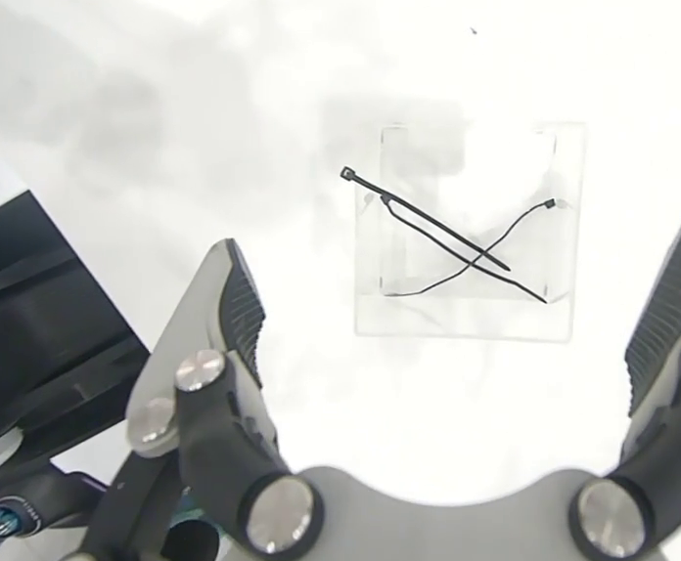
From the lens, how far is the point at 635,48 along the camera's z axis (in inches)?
6.25

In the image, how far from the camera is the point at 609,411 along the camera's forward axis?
21.9 cm

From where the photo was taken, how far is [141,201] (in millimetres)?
252

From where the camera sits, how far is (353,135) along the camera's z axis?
8.24 inches

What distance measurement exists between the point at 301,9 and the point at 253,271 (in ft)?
0.44

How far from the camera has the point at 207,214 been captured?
24.5 cm

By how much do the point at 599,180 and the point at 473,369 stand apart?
0.388 feet

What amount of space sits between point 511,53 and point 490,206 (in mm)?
74

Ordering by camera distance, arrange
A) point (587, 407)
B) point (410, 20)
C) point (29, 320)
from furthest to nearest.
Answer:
point (29, 320), point (587, 407), point (410, 20)

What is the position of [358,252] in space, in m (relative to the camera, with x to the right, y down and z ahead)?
(0.012, -0.016, 0.228)

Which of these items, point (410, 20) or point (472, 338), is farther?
point (472, 338)

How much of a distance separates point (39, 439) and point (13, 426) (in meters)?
0.08

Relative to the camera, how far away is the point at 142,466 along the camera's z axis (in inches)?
3.66

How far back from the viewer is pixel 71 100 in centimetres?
24.3

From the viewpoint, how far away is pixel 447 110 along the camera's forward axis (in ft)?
0.63

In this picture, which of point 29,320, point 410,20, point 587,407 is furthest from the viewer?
point 29,320

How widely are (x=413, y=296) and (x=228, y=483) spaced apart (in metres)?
0.16

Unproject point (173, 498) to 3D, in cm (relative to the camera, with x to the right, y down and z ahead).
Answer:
(-2.5, 3.5, 8.9)

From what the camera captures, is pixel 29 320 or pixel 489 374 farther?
pixel 29 320

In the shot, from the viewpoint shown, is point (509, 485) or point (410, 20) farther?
point (509, 485)

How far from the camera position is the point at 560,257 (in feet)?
0.66

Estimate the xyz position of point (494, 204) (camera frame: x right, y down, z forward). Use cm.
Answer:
(7.6, -3.7, 20.0)

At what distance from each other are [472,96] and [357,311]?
0.12 metres
